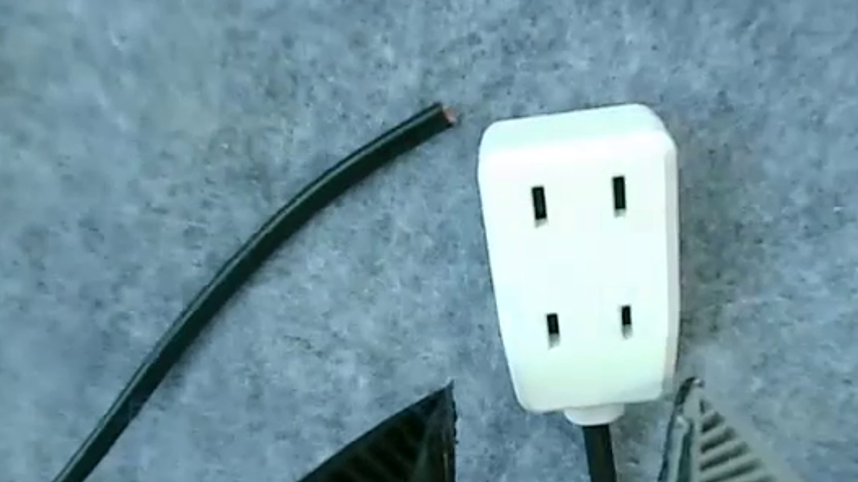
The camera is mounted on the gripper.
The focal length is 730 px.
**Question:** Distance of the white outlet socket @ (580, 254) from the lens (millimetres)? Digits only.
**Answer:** 112

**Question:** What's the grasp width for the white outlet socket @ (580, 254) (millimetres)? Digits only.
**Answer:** 29

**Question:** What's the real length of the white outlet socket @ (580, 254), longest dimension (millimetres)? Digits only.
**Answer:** 54

